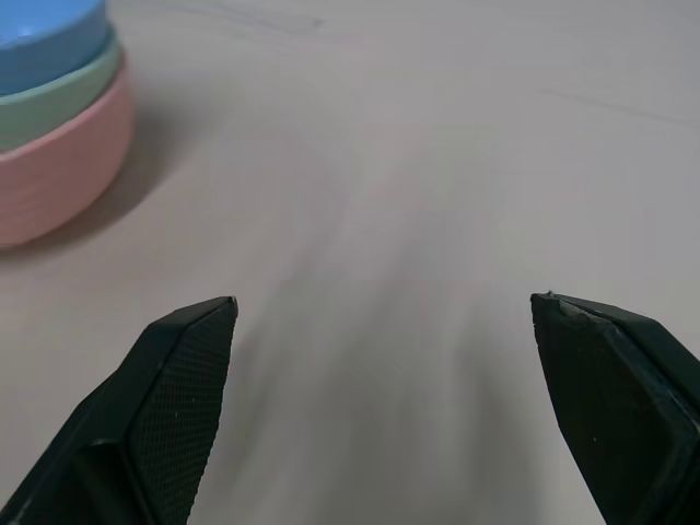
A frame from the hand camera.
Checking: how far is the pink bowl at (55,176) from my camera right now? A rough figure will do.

165mm.

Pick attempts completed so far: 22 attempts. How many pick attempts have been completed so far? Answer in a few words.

22 attempts

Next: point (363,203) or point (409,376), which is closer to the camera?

Point (409,376).

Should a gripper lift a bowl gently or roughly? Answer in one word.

Gently

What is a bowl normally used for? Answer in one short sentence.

It is normally used for holding food.

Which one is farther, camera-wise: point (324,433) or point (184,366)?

Point (324,433).

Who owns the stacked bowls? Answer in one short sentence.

I can't tell from the photo who owns them.

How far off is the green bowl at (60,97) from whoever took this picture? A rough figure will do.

153mm.

